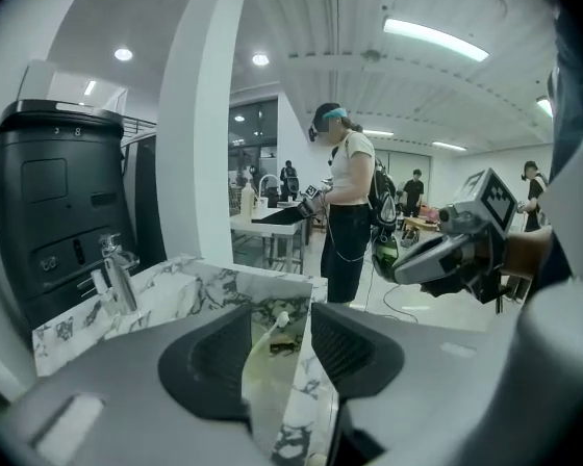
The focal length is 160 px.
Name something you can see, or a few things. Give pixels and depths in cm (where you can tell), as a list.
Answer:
- cup (262, 368): 27.4 cm
- white toothbrush (280, 321)

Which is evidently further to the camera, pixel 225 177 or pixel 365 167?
pixel 365 167

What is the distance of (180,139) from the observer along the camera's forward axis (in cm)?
42.5

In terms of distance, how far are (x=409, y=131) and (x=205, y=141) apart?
202.19 inches

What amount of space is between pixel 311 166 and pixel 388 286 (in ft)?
12.10

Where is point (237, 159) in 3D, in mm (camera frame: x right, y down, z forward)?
(-1850, -2588, 5002)

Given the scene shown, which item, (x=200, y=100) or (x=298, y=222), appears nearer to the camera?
(x=200, y=100)

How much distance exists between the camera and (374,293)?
4.821ft

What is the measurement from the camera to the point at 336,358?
0.218 ft

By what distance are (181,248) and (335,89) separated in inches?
131.25

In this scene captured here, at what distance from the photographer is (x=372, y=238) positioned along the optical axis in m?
0.95

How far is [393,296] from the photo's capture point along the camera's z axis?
140.1 cm

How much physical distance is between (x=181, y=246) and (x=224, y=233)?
0.19 m

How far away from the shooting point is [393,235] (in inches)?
35.50

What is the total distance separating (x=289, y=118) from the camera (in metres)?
4.05

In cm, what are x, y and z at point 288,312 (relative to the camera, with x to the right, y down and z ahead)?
(-0.4, 19.6, 36.2)

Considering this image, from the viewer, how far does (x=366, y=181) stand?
74.1 centimetres

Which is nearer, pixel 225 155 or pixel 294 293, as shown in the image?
pixel 294 293
